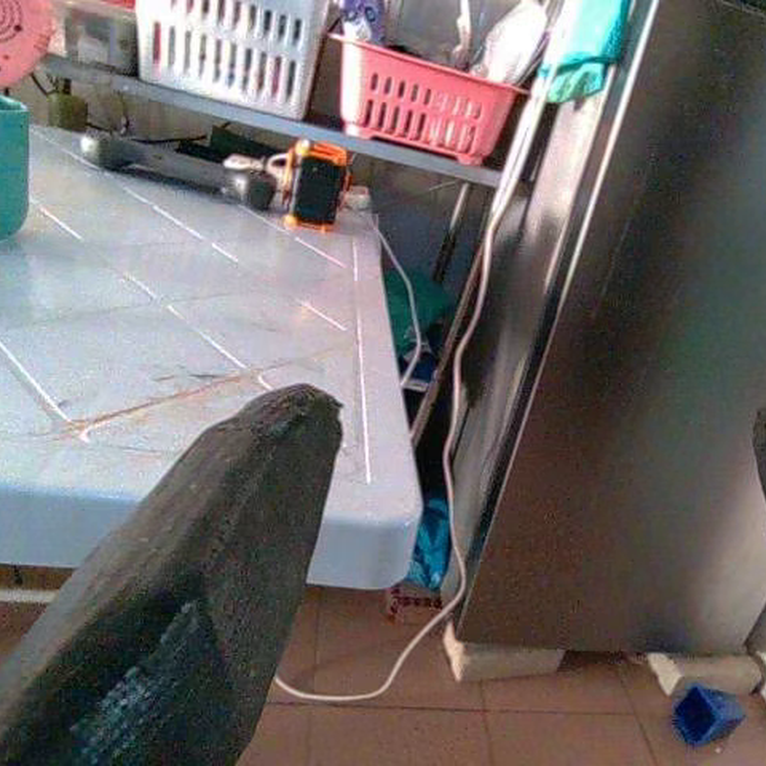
Input: In the real world, how long is the container at pixel x=404, y=99? Use inches.
Output: 9.3 in
Input: the container at pixel x=404, y=99, width
Use inches.
Output: 4.5 in
Input: camera to the container at pixel x=404, y=99 distance pls
Use inches.
Output: 35.9 in
